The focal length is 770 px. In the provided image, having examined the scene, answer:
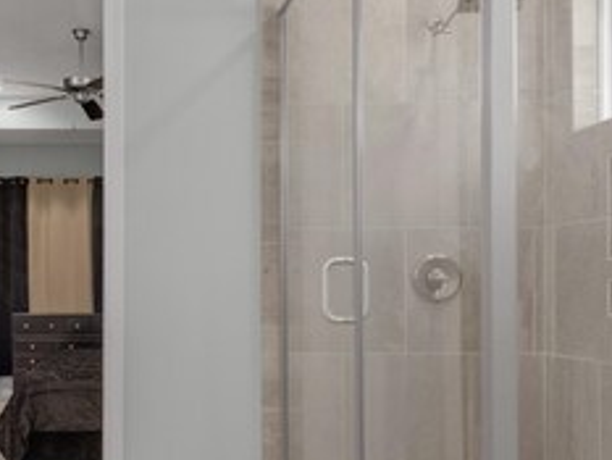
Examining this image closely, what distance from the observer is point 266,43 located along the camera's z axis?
2.72 meters

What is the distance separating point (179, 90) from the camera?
8.70 feet

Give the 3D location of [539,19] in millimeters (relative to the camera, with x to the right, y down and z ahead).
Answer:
(316, -297, 1246)

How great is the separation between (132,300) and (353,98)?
3.50 feet

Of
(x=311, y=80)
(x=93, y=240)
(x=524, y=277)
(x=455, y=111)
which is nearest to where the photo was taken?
(x=524, y=277)

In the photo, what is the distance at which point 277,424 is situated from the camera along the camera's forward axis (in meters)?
2.61

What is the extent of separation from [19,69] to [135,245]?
13.3ft

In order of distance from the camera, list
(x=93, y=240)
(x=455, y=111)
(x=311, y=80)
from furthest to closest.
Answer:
(x=93, y=240), (x=311, y=80), (x=455, y=111)

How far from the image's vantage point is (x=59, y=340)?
5274 millimetres

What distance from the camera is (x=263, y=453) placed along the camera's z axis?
8.56 ft

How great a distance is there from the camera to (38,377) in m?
4.37

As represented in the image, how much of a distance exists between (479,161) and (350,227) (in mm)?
717

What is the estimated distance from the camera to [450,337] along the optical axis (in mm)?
1415

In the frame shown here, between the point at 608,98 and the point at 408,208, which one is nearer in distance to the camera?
the point at 608,98

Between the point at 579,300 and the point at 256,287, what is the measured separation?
1.51 m

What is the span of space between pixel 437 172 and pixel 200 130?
51.6 inches

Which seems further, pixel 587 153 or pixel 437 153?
pixel 437 153

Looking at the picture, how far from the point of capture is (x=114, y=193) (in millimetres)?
2576

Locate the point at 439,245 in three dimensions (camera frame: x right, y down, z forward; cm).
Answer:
(23, 3, 150)

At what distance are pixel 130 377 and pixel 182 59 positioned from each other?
110 cm

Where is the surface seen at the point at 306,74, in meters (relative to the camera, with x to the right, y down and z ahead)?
(-0.02, -0.46, 2.40)

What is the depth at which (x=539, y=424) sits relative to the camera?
47.7 inches

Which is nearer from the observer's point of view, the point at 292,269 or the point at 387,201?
the point at 387,201
